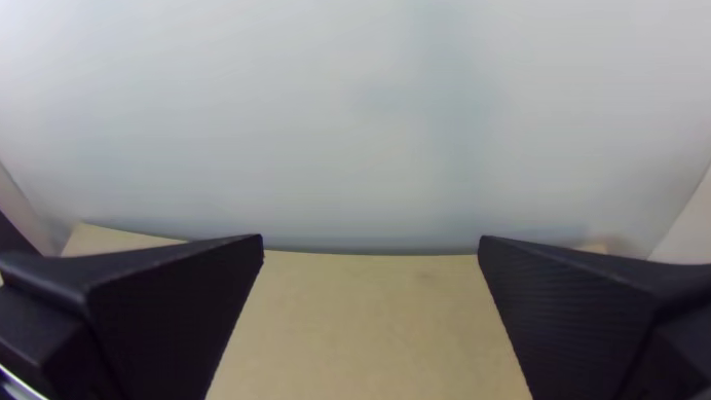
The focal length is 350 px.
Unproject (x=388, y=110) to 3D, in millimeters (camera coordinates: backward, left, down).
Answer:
(-425, -41, -110)

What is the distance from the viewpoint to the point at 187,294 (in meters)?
0.071

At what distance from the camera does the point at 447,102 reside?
0.406m

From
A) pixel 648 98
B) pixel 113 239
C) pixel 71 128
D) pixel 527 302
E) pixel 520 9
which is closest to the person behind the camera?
pixel 527 302

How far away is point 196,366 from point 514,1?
389 millimetres

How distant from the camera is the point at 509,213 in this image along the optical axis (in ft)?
1.799

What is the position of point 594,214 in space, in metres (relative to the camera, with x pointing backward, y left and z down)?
(-0.540, -0.434, 0.040)

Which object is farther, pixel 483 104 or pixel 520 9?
pixel 483 104

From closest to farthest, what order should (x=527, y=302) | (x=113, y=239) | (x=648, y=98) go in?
(x=527, y=302) < (x=648, y=98) < (x=113, y=239)

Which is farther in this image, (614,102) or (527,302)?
(614,102)

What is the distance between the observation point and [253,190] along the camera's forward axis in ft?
1.875

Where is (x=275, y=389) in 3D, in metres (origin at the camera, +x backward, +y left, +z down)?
(-0.449, 0.116, 0.276)

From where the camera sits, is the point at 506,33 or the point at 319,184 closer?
the point at 506,33

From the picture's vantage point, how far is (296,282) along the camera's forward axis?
1.850 feet

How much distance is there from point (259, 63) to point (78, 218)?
79.0cm

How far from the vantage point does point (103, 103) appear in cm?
46.3

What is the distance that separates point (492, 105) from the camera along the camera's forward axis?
0.401 meters

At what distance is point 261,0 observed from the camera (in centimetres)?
32.9

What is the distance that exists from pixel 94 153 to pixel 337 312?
556 millimetres

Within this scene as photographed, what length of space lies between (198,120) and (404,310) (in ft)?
1.336

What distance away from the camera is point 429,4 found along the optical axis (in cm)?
31.6

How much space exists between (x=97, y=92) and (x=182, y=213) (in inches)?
11.62

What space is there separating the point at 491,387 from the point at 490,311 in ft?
0.383
